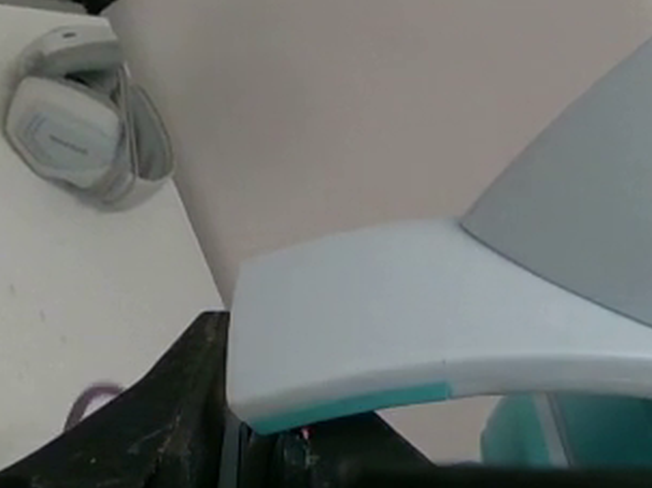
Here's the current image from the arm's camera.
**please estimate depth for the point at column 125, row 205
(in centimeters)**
89.2 cm.

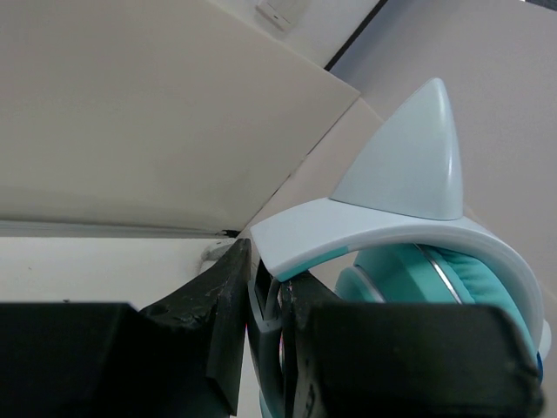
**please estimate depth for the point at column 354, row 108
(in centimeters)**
87.4 cm.

